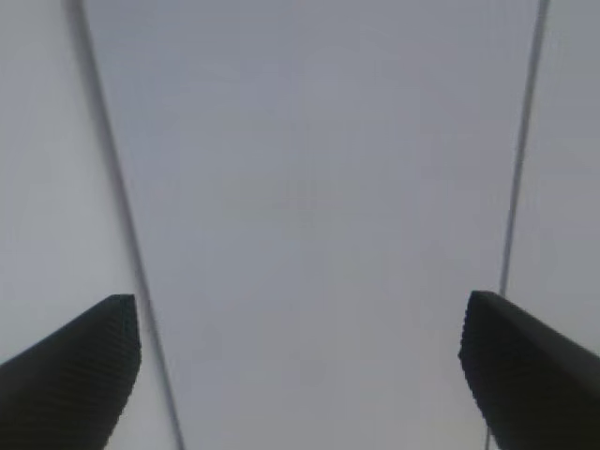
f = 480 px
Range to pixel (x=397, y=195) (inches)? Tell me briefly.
Approximately 18 in.

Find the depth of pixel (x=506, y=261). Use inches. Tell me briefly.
Roughly 19 in.

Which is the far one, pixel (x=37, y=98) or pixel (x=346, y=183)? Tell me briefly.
Pixel (x=346, y=183) is farther.

